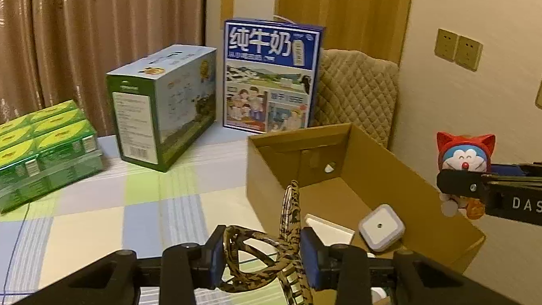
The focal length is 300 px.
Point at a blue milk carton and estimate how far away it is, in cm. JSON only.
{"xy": [272, 73], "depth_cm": 66.7}
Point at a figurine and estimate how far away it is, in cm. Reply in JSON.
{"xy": [464, 158], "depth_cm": 18.7}
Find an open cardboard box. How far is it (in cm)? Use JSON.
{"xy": [298, 146], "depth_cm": 52.6}
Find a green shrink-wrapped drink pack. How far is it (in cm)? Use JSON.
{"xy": [40, 156], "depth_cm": 45.1}
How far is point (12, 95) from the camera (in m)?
1.123
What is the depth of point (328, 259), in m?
0.101
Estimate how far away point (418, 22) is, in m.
0.839
